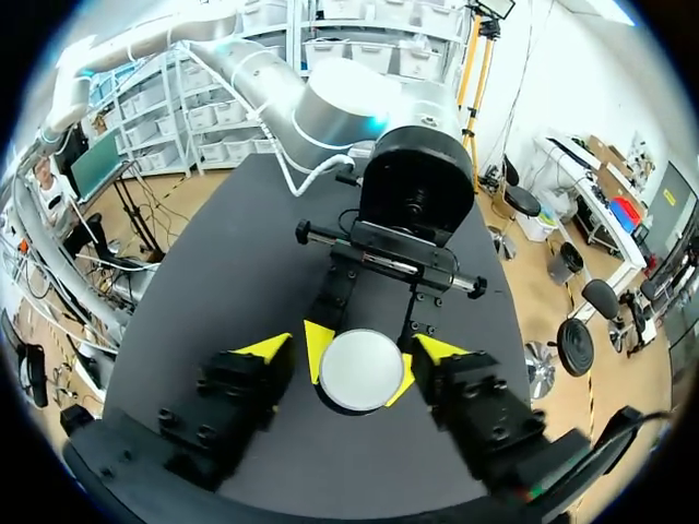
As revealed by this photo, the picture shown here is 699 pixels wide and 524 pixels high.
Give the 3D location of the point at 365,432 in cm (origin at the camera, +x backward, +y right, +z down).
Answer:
(-21.8, 1.3, 21.1)

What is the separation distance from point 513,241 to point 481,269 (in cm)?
168.3

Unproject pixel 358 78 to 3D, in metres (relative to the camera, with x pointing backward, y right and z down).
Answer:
(-0.208, 0.005, -0.210)

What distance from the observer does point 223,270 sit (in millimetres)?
357

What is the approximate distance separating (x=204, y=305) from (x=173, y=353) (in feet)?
0.329

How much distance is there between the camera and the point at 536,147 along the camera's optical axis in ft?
5.051

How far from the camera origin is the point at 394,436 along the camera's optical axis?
21.4 centimetres

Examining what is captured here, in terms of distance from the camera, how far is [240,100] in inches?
10.79

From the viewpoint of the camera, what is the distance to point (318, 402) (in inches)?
9.50

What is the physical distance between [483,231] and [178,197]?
2.410 meters

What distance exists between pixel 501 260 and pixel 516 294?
306mm

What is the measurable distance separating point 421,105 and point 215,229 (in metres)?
0.436

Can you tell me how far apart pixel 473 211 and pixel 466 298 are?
0.888 feet

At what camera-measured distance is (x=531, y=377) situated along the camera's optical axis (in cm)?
89.0

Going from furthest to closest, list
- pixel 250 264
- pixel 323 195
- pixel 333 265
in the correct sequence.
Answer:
pixel 323 195 > pixel 250 264 > pixel 333 265

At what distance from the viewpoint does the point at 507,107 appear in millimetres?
1482

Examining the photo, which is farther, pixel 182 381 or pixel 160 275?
pixel 160 275

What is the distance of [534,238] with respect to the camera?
1623mm

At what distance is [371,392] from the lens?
82mm

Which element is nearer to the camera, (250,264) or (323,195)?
(250,264)

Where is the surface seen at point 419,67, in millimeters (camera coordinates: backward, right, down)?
(-1114, 444, -1293)

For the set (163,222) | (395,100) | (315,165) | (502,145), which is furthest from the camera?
(502,145)

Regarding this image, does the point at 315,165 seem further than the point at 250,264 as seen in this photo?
No
